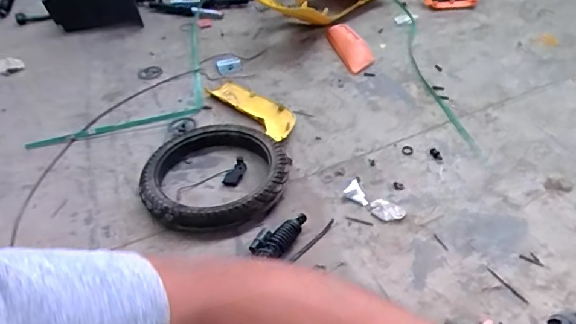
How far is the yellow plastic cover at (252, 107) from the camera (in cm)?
141.0
